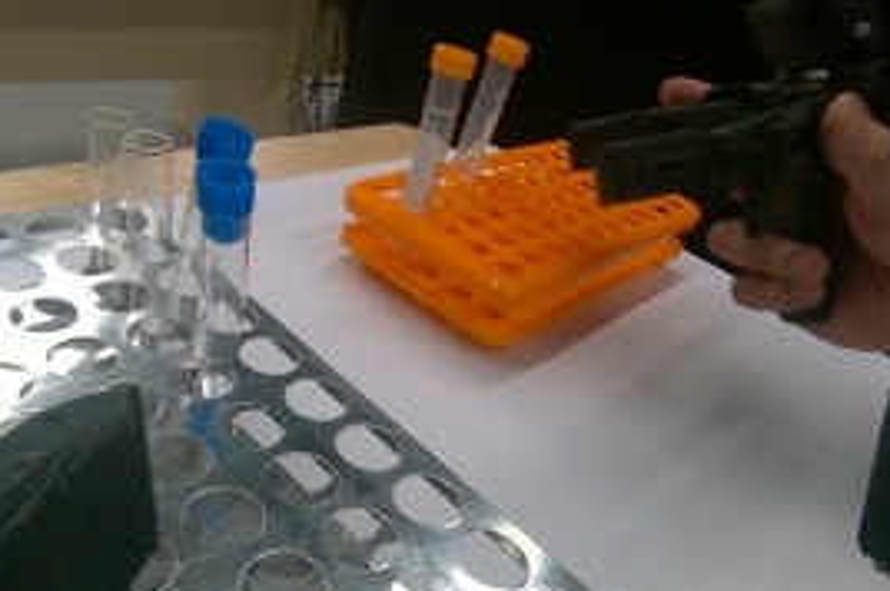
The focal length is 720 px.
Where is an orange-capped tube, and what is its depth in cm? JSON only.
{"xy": [453, 61], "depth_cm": 34.6}
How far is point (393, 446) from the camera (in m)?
0.206
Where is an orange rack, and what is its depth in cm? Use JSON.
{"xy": [516, 247], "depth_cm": 38.5}
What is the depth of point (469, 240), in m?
0.380
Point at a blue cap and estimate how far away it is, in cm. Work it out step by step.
Position in the image: (224, 174)
Opposite edges: (225, 161), (225, 240)
Apparent size = 240 - 161 = 79 px
True size ≈ 2.1 cm
Depth = focal length * true size / apparent size = 720 * 2.1 / 79 = 19.1 cm
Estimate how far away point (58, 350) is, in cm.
20.1
